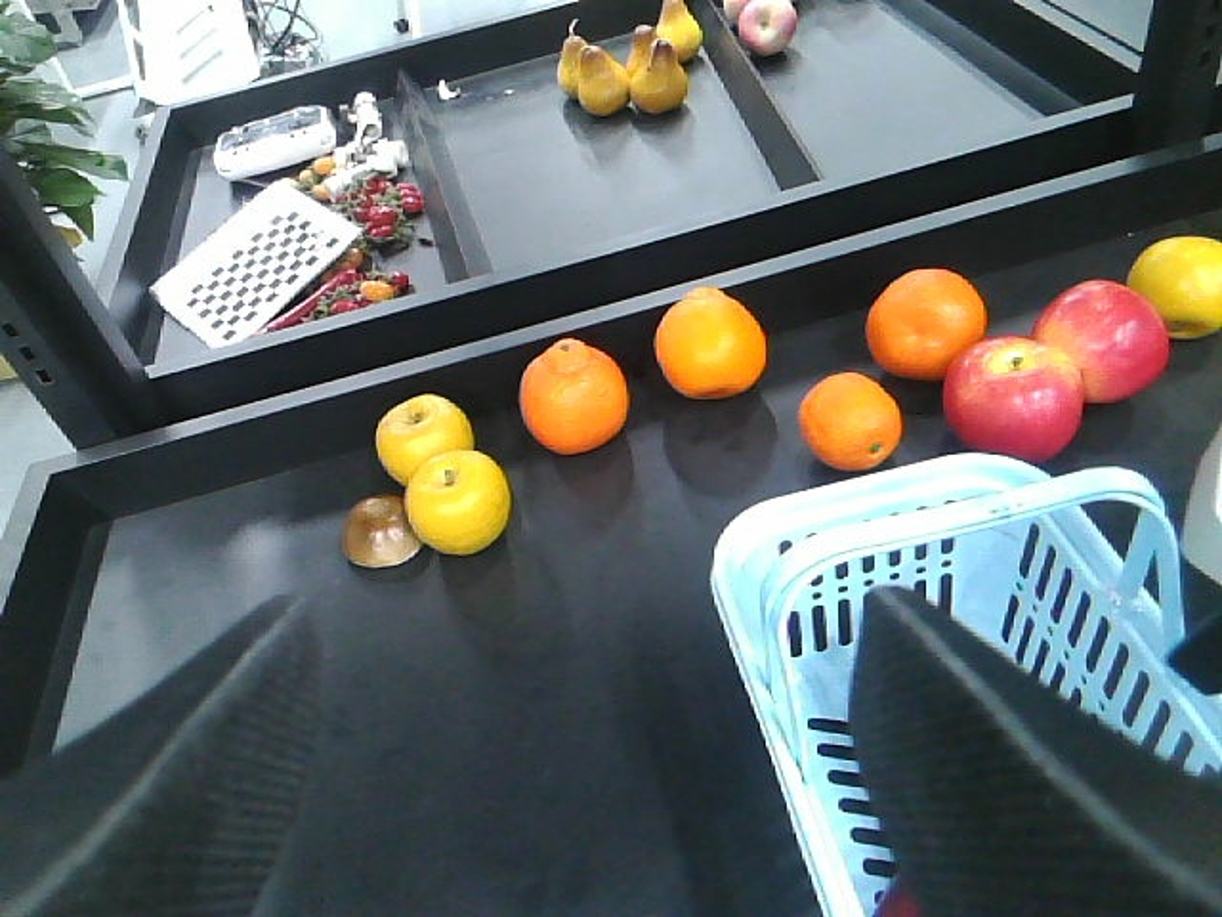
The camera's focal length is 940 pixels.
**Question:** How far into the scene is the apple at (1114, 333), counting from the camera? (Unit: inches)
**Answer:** That's 26.8 inches.

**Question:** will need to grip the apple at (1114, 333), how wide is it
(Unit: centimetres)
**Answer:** It's about 8.9 centimetres across.

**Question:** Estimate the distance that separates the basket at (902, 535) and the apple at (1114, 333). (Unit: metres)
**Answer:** roughly 0.395 metres

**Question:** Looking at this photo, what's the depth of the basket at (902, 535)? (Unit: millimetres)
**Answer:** It's roughly 391 millimetres from the lens.

